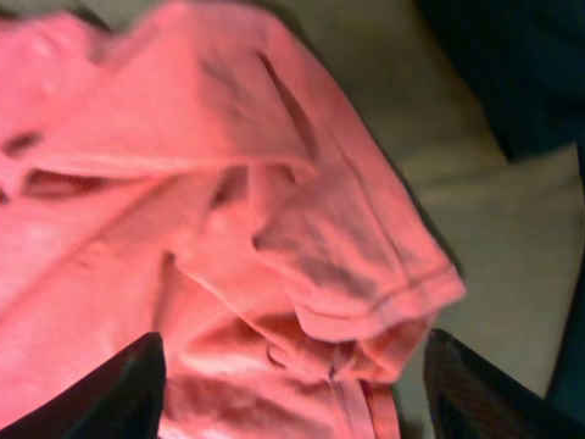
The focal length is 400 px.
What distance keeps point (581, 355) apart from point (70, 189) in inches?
12.07

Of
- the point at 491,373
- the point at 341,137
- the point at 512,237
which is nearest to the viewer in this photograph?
the point at 491,373

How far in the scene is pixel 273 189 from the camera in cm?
19.9

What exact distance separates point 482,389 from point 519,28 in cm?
21.5

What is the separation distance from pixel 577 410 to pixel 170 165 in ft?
0.911

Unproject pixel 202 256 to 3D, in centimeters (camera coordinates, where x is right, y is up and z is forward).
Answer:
(-4.6, -1.9, 20.2)

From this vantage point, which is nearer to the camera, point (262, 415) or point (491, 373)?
point (491, 373)

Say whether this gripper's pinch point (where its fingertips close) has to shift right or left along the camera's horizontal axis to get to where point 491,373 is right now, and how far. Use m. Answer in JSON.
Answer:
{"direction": "right", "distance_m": 0.036}

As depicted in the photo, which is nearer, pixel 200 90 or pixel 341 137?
pixel 200 90

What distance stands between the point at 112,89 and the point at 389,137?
0.148m

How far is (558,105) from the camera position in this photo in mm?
213

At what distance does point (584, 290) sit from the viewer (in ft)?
0.776

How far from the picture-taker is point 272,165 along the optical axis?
0.199 m

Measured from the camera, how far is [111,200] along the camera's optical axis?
0.651ft

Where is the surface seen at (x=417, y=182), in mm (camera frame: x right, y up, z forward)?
(73, 22, 231)

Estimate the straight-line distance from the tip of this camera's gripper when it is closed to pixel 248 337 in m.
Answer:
0.126

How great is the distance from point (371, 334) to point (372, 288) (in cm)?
2.5

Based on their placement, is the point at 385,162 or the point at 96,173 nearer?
the point at 96,173

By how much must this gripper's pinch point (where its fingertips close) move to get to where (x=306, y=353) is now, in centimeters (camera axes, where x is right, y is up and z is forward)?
(0.8, -3.7, 11.8)

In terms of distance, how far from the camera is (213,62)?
185 millimetres

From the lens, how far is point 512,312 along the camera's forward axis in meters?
0.240

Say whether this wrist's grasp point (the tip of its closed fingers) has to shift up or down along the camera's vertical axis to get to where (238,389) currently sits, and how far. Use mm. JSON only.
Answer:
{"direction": "down", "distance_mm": 61}

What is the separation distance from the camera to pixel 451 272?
0.221 metres

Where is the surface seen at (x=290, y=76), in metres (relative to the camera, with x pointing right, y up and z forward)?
(-0.001, 0.073, 0.201)

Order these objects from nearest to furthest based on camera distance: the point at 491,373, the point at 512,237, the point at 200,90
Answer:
the point at 491,373 → the point at 200,90 → the point at 512,237

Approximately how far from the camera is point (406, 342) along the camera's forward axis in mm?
219

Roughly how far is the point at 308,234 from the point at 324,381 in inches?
3.32
